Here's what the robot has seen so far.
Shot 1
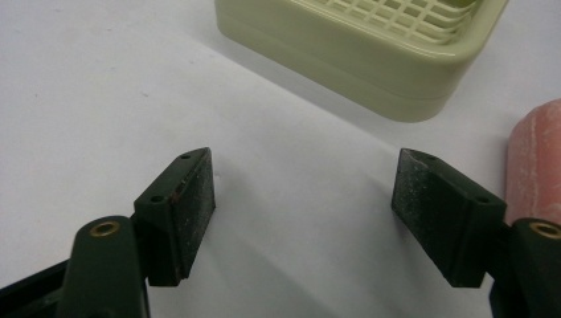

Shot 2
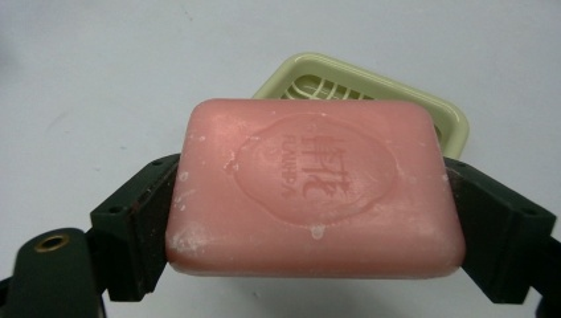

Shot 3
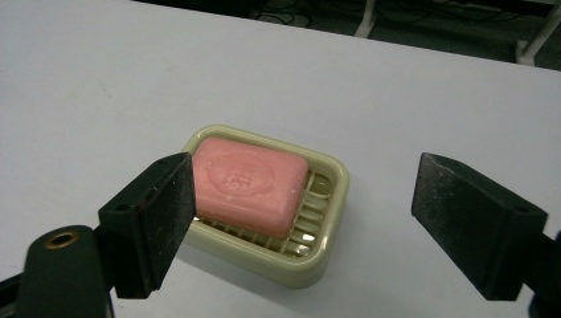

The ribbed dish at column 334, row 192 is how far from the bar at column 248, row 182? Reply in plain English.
As the crow flies, the bar at column 248, row 182 to the ribbed dish at column 334, row 192 is 2.2in.
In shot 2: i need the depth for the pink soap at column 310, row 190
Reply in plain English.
Along the camera's viewing axis, the pink soap at column 310, row 190 is 2.9in out.
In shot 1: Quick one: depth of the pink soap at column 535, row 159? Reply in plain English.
Along the camera's viewing axis, the pink soap at column 535, row 159 is 3.6in out.
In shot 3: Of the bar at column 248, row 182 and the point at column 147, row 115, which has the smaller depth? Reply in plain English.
Of the bar at column 248, row 182 and the point at column 147, row 115, the one in front from the camera's view is the bar at column 248, row 182.
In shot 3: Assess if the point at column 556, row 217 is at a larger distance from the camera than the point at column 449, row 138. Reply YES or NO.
NO
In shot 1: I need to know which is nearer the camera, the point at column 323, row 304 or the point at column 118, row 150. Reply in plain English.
Out of the point at column 323, row 304 and the point at column 118, row 150, closest to the camera is the point at column 323, row 304.
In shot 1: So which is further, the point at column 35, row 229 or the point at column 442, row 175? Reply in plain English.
Between the point at column 35, row 229 and the point at column 442, row 175, the more distant from the lens is the point at column 35, row 229.
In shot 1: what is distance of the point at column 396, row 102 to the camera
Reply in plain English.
The camera's distance to the point at column 396, row 102 comes out to 4.5in.
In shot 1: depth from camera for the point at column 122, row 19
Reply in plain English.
By my estimate, the point at column 122, row 19 is 6.1in from the camera.
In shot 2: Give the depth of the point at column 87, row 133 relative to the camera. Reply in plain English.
The camera sees the point at column 87, row 133 at a depth of 8.7in.
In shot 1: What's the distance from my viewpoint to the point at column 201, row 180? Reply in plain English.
In camera coordinates, the point at column 201, row 180 has a depth of 3.2in.
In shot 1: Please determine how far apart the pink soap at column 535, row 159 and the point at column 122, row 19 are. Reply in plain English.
The distance separating the pink soap at column 535, row 159 and the point at column 122, row 19 is roughly 7.7in.
